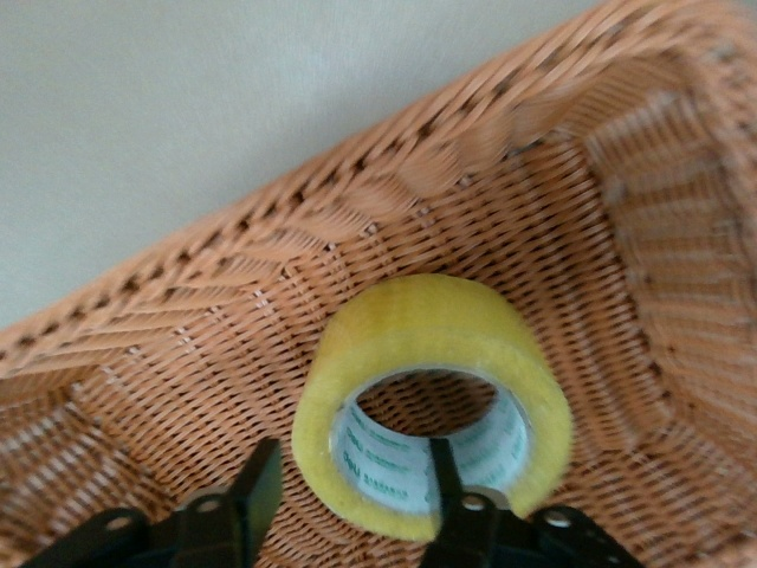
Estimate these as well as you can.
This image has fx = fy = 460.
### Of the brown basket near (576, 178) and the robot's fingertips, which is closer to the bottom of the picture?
The robot's fingertips

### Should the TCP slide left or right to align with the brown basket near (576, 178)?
Right

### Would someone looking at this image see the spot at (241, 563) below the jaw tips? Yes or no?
Yes

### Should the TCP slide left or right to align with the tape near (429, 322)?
Right

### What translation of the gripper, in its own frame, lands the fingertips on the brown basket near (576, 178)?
0.091 m right / 0.106 m up / 0.035 m forward

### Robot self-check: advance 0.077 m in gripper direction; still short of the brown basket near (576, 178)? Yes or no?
No

